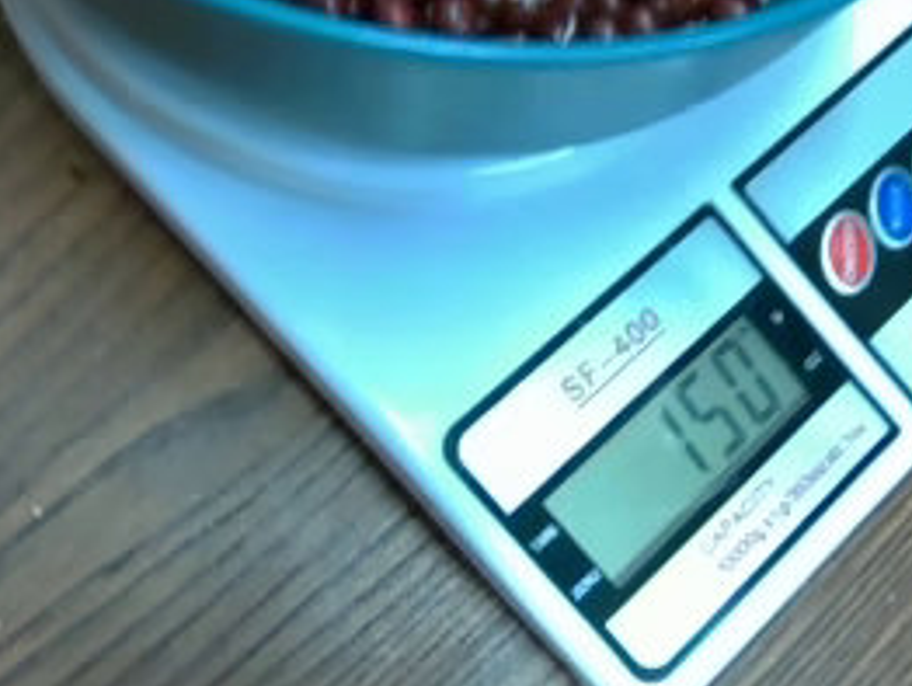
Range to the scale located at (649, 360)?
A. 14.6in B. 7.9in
B
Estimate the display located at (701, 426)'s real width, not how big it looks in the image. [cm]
2.0cm
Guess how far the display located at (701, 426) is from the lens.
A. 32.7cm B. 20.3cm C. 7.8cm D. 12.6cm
B
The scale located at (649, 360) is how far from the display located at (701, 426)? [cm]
1.5cm
